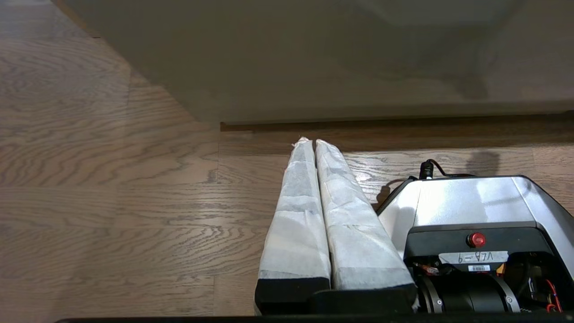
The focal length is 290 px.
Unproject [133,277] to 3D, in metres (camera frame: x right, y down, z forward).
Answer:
(-0.430, 0.318, 0.813)

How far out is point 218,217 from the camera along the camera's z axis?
33.11 inches

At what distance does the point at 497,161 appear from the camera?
2.799 ft

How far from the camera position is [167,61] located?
1.725 ft

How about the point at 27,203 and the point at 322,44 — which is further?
the point at 27,203

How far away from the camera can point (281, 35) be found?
47.1 cm

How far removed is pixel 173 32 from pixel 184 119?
1.554ft

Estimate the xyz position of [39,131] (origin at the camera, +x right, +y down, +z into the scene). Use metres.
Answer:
(-0.781, -0.103, 0.916)

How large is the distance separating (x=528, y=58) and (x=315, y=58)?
40.4cm

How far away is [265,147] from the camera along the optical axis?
878 millimetres

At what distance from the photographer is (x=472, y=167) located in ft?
2.798

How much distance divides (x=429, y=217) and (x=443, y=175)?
31.5cm

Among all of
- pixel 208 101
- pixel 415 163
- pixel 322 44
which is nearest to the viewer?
pixel 322 44

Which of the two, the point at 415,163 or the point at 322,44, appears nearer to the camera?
the point at 322,44

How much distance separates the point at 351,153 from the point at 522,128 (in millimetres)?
516

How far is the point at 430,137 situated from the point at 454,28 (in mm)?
459

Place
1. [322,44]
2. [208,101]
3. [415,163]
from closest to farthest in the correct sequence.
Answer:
[322,44]
[208,101]
[415,163]

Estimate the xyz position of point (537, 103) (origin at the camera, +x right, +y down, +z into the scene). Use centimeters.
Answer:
(63.6, -15.5, 74.0)

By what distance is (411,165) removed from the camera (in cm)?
85.7

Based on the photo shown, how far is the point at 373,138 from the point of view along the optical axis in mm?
874

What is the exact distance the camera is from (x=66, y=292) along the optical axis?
2.671 ft

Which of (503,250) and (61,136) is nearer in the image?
(503,250)

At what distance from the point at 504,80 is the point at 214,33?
0.610m
